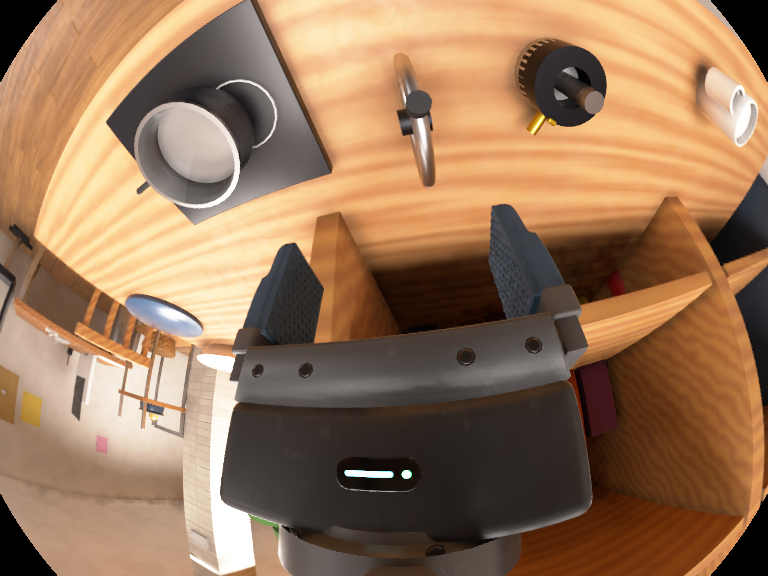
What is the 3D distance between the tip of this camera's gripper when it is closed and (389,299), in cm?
51.2

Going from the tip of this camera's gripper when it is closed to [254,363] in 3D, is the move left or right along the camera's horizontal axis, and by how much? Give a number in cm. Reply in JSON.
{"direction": "left", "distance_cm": 4.8}

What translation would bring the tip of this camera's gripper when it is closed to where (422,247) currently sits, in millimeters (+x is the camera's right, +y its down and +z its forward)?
(64, -55, 343)

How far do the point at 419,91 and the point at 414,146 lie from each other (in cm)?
13.9

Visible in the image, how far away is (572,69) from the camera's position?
16.2 centimetres

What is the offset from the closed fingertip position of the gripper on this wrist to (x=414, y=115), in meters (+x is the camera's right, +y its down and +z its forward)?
(0.013, -0.090, 0.009)

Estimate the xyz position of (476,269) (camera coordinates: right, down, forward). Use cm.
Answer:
(19.9, -4.0, 54.1)

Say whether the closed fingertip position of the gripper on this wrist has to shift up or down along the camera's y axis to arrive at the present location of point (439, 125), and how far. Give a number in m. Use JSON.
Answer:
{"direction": "up", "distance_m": 0.176}

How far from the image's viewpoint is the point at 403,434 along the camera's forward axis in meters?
0.05

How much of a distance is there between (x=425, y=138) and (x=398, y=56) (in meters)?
0.08

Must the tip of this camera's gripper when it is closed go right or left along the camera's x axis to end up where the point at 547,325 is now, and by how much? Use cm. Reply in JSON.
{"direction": "right", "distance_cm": 3.6}

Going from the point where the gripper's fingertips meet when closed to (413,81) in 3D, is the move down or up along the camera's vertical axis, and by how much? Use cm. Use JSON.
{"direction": "up", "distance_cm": 12.1}

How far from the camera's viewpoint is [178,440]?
3.13 meters

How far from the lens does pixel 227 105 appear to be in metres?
0.19

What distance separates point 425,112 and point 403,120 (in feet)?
0.24

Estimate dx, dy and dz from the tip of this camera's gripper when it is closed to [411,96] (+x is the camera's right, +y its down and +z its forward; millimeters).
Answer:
(10, -94, -4)

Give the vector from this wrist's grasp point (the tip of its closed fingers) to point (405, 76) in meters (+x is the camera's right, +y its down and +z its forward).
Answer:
(0.008, -0.127, 0.009)

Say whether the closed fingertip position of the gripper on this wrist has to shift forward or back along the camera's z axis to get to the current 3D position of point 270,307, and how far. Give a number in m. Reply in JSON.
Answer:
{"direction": "back", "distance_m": 0.031}

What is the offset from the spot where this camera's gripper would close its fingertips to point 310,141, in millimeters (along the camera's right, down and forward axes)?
(-91, -151, 133)

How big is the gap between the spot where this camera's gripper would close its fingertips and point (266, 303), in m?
0.07
